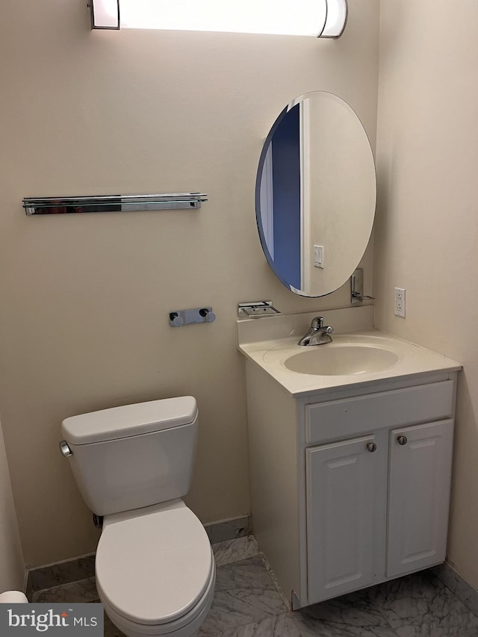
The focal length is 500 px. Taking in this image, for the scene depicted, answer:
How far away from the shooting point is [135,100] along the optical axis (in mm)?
1659

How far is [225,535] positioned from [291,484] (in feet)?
2.16

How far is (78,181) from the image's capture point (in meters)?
1.65

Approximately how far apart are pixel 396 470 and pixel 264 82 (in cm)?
141

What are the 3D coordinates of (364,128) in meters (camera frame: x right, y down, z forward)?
(0.49, -0.74, 1.93)

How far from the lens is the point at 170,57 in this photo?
5.47 feet

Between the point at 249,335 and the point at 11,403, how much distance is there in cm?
89

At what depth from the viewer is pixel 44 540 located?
1.85 m

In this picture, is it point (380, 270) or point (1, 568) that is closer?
point (1, 568)

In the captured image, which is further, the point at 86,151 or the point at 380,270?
the point at 380,270

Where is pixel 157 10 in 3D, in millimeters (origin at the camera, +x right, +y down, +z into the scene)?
(-255, -971, 1566)

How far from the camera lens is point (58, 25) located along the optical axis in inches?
61.0

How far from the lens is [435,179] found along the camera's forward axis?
1647 millimetres

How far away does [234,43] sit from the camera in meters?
1.72

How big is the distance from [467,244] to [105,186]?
119cm

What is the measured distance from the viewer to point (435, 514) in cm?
172

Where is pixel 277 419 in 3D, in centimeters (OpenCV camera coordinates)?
(13, 33, 165)

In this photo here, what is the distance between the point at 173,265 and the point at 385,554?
1238 mm

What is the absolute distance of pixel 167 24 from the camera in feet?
5.23

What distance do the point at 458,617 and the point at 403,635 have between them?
21 cm
